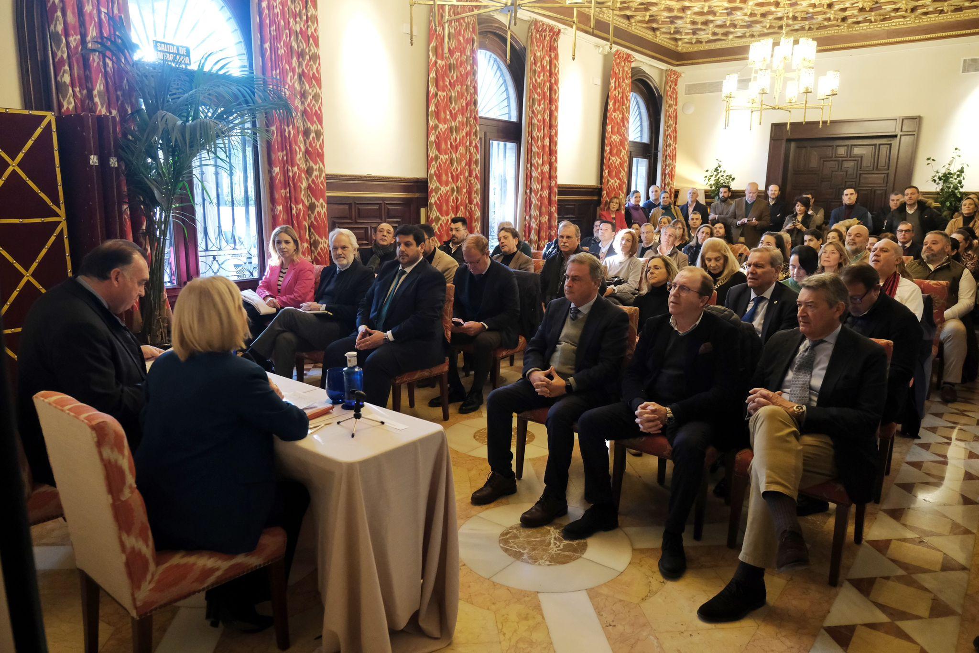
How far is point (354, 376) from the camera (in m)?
2.486
